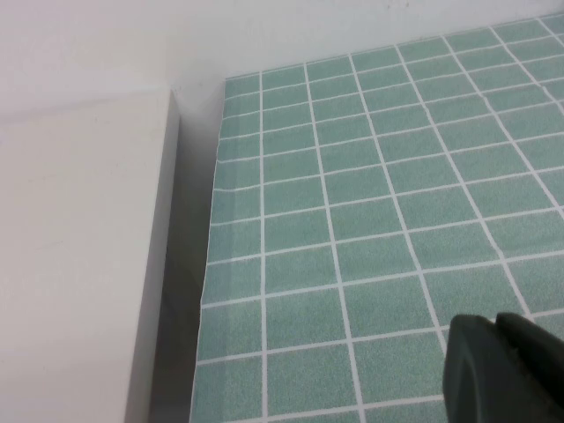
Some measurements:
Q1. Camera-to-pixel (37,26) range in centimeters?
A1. 52.7cm

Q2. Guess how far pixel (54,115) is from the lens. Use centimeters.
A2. 57.5cm

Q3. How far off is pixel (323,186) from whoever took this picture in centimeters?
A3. 42.4cm

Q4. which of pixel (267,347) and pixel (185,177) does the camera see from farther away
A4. Pixel (185,177)

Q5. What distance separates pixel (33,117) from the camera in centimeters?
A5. 58.1cm

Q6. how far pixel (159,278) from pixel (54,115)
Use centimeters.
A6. 29.1cm

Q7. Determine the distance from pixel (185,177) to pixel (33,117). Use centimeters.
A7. 17.2cm

